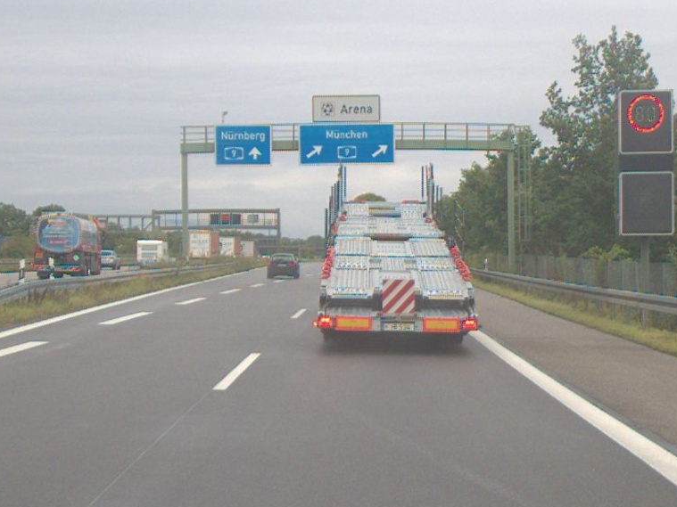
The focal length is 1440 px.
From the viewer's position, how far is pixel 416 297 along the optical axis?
21.6m

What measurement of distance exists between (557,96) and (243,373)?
52541 millimetres

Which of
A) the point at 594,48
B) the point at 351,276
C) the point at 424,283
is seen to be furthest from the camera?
the point at 594,48

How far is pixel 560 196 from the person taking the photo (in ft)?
217

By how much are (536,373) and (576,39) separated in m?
51.8

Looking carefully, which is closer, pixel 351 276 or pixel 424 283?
pixel 424 283

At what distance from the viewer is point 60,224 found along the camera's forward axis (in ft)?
250

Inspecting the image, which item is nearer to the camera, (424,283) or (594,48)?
(424,283)

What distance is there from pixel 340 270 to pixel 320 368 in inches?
225

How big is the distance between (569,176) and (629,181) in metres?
29.9

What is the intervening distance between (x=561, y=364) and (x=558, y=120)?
4622cm

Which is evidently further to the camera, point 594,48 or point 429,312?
point 594,48

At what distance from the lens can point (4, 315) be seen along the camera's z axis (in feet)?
97.4

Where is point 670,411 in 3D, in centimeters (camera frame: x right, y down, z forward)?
(338, 153, 1457)

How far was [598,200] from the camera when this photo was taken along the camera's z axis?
67.7m

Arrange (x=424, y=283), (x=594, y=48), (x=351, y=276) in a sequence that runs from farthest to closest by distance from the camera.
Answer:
(x=594, y=48) → (x=351, y=276) → (x=424, y=283)

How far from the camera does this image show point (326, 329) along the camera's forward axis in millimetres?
21748

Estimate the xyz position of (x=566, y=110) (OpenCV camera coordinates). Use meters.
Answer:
(10.99, -6.52, 68.96)

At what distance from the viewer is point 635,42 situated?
2627 inches

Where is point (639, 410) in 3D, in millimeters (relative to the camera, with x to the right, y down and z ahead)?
(3084, 1535, 14677)

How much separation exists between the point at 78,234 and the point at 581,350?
2174 inches

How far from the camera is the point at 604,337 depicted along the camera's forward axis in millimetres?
27800

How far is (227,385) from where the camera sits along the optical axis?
55.7ft
